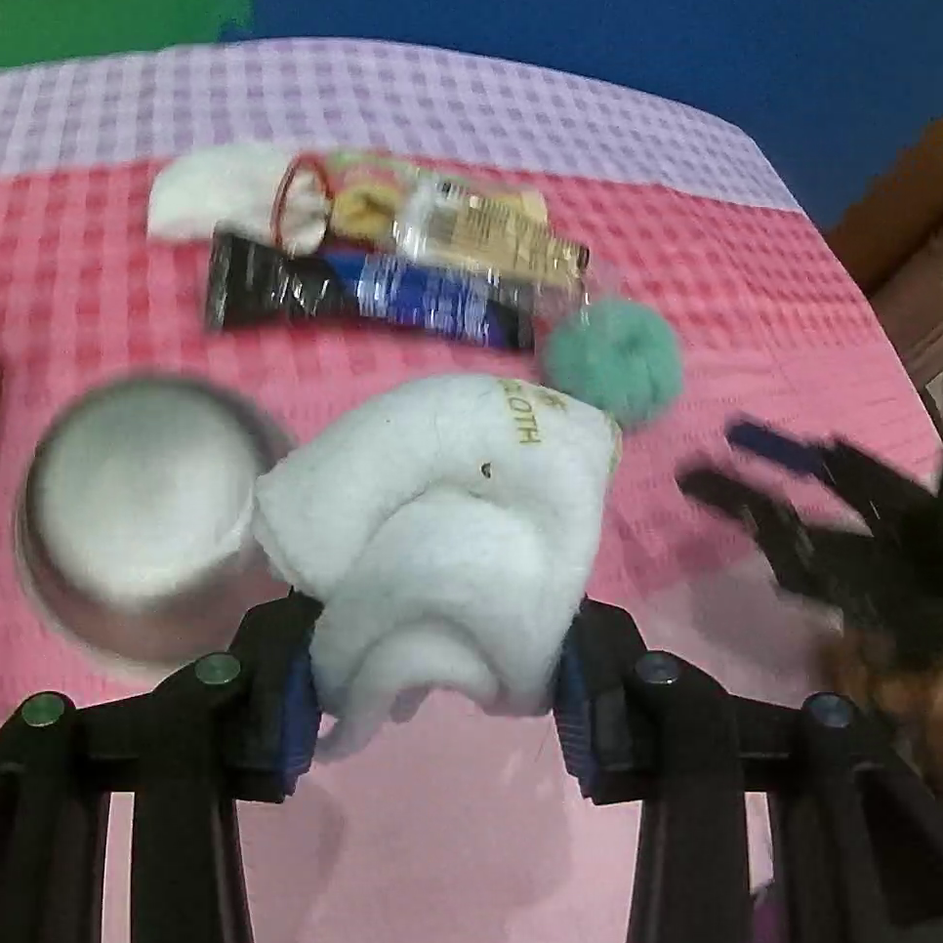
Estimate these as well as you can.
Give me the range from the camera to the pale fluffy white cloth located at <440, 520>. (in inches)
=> 3.9 in
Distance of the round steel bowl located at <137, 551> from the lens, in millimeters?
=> 169 mm
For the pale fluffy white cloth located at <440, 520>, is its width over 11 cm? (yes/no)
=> no
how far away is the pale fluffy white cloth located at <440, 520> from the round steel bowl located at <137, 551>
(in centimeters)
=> 12.1 cm
